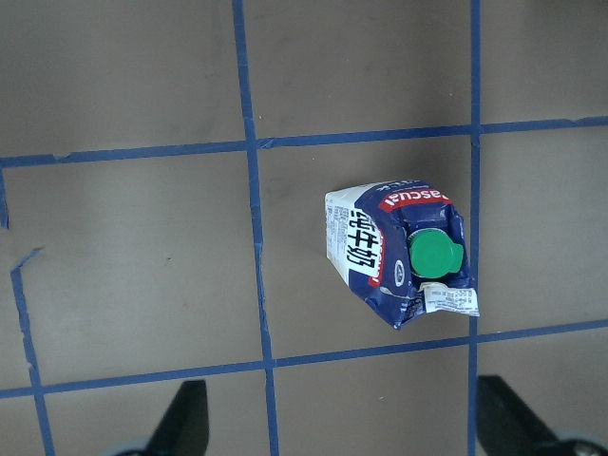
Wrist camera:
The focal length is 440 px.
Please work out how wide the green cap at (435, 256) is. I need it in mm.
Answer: 35 millimetres or so.
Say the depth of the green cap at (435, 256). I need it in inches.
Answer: 11.2 inches, roughly.
